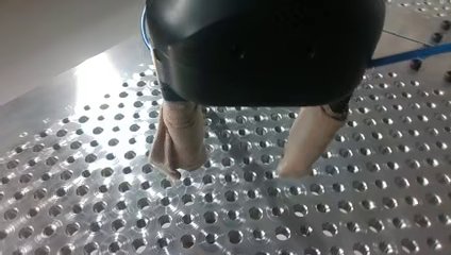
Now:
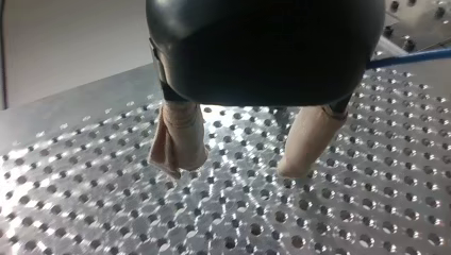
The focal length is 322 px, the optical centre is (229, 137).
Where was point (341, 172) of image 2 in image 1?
[273, 136]
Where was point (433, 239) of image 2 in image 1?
[371, 167]
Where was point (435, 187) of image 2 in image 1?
[355, 123]
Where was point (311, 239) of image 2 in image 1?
[267, 205]
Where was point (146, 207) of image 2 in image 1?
[77, 239]
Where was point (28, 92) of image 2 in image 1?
out of view
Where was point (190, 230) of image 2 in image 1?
[139, 243]
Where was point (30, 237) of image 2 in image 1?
out of view
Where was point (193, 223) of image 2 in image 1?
[139, 235]
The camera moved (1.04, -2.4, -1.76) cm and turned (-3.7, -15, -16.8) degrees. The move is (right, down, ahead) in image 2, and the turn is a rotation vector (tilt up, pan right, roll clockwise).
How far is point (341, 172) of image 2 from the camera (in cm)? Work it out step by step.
Match in image 1: (273, 136)
Lens distortion: small
Corrected for the turn = (273, 136) rotated by (3.7, 15, 16.8) degrees = (364, 141)
Disparity in y = 141 - 172 = -31 px
Pixels from centre = 141 - 137 = 4 px
Depth = (focal length * move down - pixels from centre * move ahead) / disparity = (322 * (-2.4) - 4 * (-1.76)) / (-31) = (-772.8 - (-7.04)) / (-31) = -765.76 / (-31) = 24.7 cm
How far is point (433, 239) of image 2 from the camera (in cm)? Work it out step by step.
Match in image 1: (371, 167)
Lens distortion: small
Corrected for the turn = (371, 167) rotated by (3.7, 15, 16.8) degrees = (469, 209)
Disparity in x = 469 - 433 = 36 px
Pixels from centre = 469 - 229 = 240 px
Depth = (focal length * move right - pixels from centre * move ahead) / disparity = (322 * 1.04 - 240 * (-1.76)) / 36 = (334.88 - (-422.4)) / 36 = 757.28 / 36 = 21.0 cm
